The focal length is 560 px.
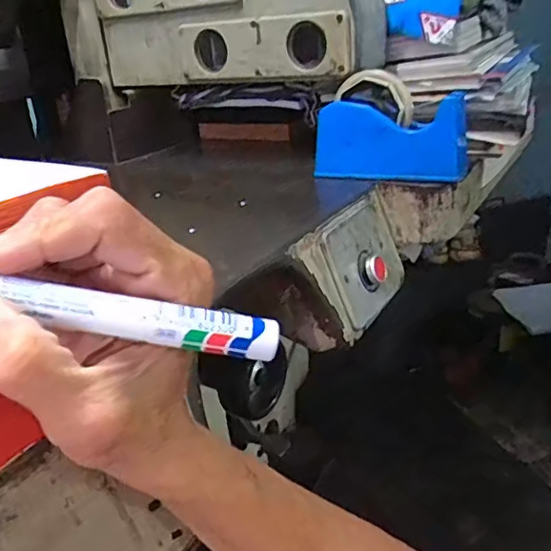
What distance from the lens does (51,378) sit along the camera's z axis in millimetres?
167

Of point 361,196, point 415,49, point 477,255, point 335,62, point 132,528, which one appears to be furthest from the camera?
point 477,255

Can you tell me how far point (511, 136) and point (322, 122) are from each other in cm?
24.8

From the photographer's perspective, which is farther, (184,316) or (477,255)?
(477,255)

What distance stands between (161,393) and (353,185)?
1.491 feet

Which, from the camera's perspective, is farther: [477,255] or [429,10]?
[477,255]

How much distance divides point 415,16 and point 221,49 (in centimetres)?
24.3

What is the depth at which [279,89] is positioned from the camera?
821 mm

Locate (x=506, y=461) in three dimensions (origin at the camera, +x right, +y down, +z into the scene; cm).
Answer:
(60.9, 49.1, 148.2)

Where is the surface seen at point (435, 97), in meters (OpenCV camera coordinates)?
(0.191, -0.212, 0.671)

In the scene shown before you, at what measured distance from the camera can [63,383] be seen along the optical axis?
6.66 inches

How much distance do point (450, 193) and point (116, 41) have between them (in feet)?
1.698

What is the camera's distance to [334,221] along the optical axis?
529 mm

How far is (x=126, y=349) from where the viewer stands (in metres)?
0.196

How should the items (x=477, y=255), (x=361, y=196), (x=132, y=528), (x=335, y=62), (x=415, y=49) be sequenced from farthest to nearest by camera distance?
(x=477, y=255), (x=415, y=49), (x=335, y=62), (x=361, y=196), (x=132, y=528)

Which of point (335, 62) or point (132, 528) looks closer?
point (132, 528)

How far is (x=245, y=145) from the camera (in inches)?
35.87

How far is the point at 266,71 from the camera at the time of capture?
0.687m

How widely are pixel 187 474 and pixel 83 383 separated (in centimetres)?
9.0

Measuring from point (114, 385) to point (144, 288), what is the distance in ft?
0.116

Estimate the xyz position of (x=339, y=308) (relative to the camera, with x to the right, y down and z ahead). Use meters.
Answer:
(0.058, 0.030, 0.510)

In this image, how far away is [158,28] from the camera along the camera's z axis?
75.7 cm

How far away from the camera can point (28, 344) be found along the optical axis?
6.48 inches
